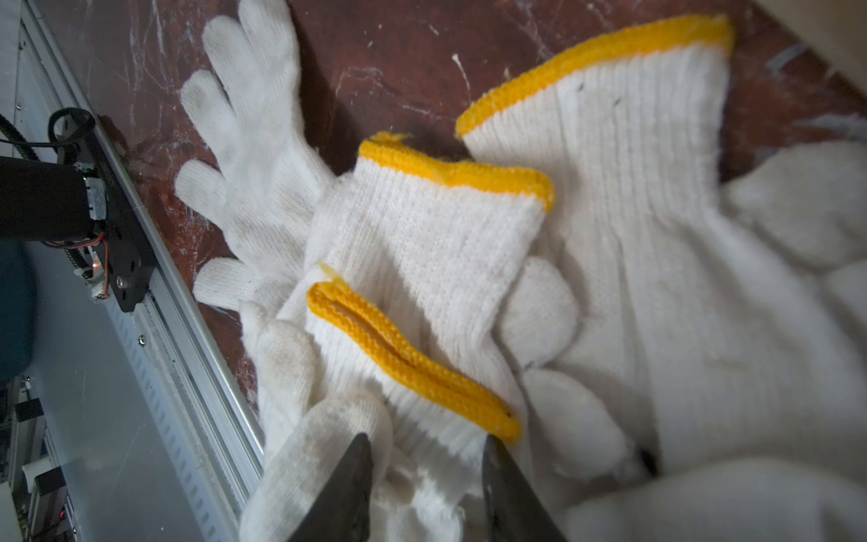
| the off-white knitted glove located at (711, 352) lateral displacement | 6.0 centimetres to the right |
